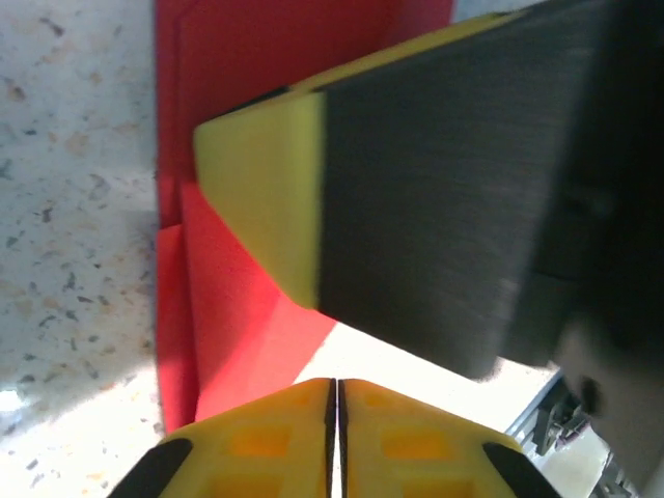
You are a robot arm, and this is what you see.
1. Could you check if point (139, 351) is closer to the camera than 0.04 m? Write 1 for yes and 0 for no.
0
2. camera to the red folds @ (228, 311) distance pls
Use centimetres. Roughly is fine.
11
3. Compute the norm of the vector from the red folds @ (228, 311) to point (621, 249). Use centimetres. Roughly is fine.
9
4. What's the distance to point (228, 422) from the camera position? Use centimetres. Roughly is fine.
7
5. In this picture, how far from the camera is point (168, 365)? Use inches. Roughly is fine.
4
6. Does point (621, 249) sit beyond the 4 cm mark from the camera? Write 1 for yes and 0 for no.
1
